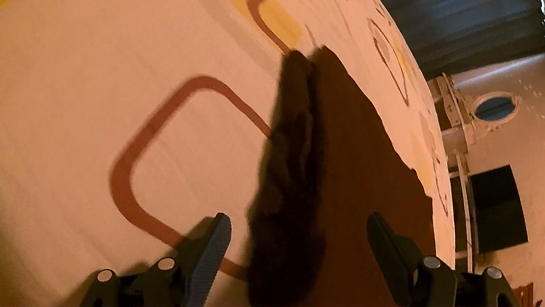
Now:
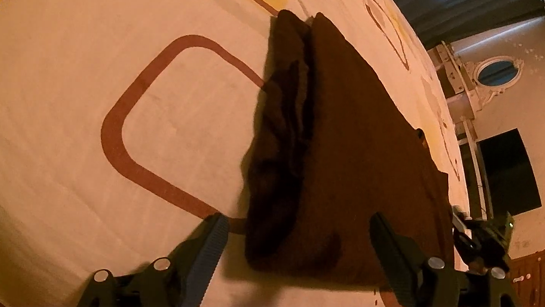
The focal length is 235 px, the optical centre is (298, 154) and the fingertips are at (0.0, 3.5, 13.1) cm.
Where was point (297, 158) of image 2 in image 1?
[299, 209]
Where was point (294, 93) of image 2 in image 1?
[300, 147]
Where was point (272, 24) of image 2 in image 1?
[283, 65]
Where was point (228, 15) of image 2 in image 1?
[241, 53]
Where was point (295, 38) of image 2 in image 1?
[303, 82]
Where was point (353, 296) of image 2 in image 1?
out of view
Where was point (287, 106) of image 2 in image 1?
[292, 161]
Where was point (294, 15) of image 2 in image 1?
[304, 57]
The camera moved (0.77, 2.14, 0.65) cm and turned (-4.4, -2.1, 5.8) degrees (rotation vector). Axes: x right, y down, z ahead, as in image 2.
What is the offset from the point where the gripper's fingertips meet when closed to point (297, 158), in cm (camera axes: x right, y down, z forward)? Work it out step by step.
Same point in image 1: (299, 209)
Lens distortion: small
With the camera's turn undone = (299, 209) rotated by (4.4, 2.1, -5.8) degrees = (312, 190)
Disparity in y = 190 − 158 = 32 px
Pixels from centre = 190 − 154 = 36 px
Depth = (focal length × move down − pixels from centre × move ahead) / disparity = (235 × 2.14 − 36 × 0.65) / 32 = (502.9 − 23.4) / 32 = 479.5 / 32 = 15.0 cm
Right of the camera = (x − centre x) × depth / focal length = (297 − 298) × 15.0 / 235 = -0.1 cm
Down from the camera = (y − centre y) × depth / focal length = (158 − 154) × 15.0 / 235 = 0.3 cm
Offset = (right, down, depth) − fingertips = (-0.1, 0.3, 15.0) − (0.0, 3.5, 13.1) = (-0.1, -3.2, 1.9) cm
Would the fingertips close on that exact spot? no
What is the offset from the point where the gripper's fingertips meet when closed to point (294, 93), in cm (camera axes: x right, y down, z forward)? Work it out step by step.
Same point in image 1: (300, 147)
Lens distortion: small
With the camera's turn undone = (300, 147) rotated by (4.4, 2.1, -5.8) degrees = (307, 128)
Disparity in y = 128 − 93 = 35 px
Pixels from centre = 128 − 154 = -26 px
Depth = (focal length × move down − pixels from centre × move ahead) / disparity = (235 × 2.14 − (-26) × 0.65) / 35 = (502.9 − (-16.9)) / 35 = 519.8 / 35 = 14.9 cm
Right of the camera = (x − centre x) × depth / focal length = (294 − 298) × 14.9 / 235 = -0.3 cm
Down from the camera = (y − centre y) × depth / focal length = (93 − 154) × 14.9 / 235 = -3.9 cm
Offset = (right, down, depth) − fingertips = (-0.3, -3.9, 14.9) − (0.0, 3.5, 13.1) = (-0.3, -7.4, 1.8) cm
Would the fingertips close on that exact spot? no
